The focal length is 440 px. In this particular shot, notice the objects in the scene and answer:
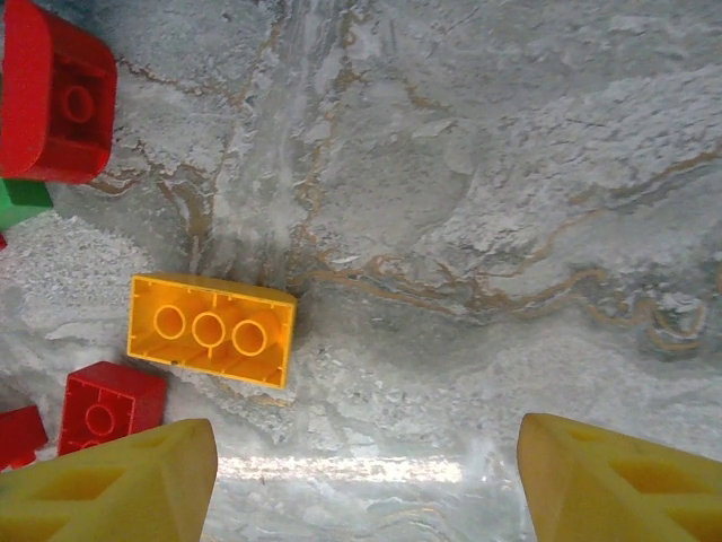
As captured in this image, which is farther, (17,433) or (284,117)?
(17,433)

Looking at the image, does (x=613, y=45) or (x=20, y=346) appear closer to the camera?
(x=613, y=45)

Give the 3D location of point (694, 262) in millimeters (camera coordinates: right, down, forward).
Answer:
(114, -3, 149)

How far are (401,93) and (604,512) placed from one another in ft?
0.46

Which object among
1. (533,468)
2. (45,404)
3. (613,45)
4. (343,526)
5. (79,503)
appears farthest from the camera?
(45,404)

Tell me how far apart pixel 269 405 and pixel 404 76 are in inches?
5.53

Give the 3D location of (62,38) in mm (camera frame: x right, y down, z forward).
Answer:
(-107, -83, 156)

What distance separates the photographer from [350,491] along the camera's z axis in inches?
7.14

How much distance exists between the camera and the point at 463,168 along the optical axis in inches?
6.29

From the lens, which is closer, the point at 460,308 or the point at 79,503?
the point at 79,503

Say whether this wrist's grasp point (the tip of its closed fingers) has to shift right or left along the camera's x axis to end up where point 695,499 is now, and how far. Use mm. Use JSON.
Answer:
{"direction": "right", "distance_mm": 44}

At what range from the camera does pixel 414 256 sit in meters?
0.17

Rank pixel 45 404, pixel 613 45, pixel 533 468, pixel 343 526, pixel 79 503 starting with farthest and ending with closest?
pixel 45 404 → pixel 343 526 → pixel 613 45 → pixel 533 468 → pixel 79 503

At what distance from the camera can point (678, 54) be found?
144 millimetres

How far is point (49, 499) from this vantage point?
65mm

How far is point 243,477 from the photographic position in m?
0.19

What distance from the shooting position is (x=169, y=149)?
0.589ft

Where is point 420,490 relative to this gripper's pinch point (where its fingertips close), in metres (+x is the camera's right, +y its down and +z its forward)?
(0.022, 0.053, 0.083)

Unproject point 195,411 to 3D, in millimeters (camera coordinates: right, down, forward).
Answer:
(-72, 61, 190)

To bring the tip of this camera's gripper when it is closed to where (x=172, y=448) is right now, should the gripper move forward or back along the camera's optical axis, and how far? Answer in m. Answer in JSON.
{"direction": "back", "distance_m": 0.017}

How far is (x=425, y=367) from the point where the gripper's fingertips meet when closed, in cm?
8.0

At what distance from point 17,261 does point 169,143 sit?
0.09 metres

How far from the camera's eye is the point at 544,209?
156 mm

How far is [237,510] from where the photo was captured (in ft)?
0.63

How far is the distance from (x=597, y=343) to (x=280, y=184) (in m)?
0.13

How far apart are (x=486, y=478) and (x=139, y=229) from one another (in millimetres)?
174
